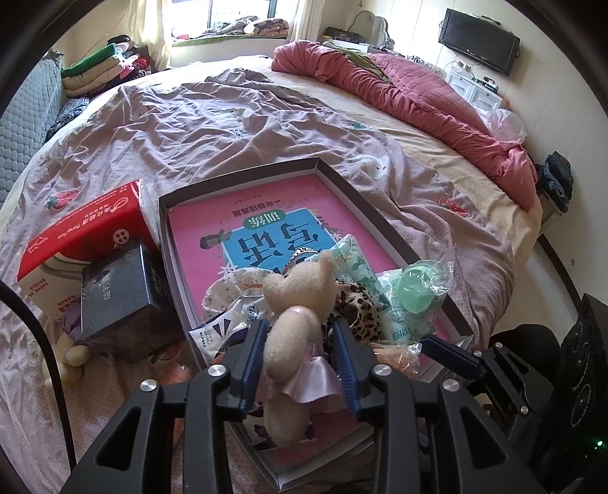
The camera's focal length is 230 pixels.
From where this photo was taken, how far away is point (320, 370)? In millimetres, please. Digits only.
95
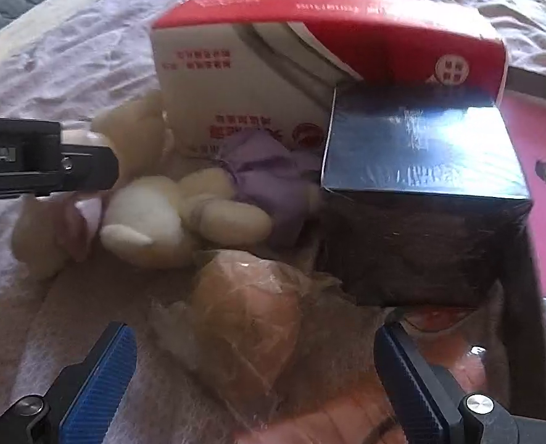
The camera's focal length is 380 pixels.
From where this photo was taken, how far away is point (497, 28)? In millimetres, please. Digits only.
315
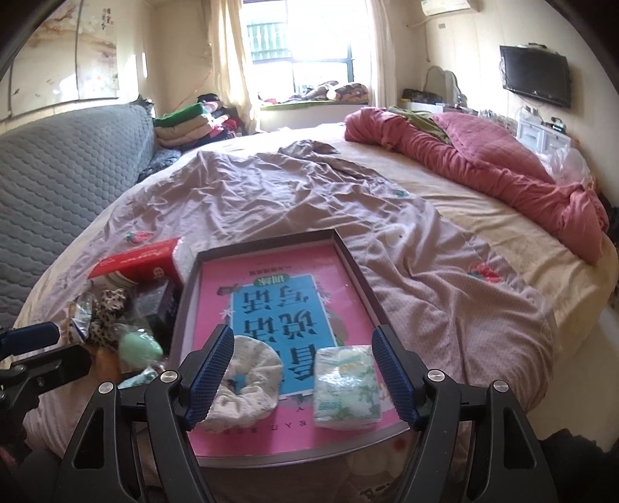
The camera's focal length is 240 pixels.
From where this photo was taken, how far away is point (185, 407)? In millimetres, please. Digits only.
61
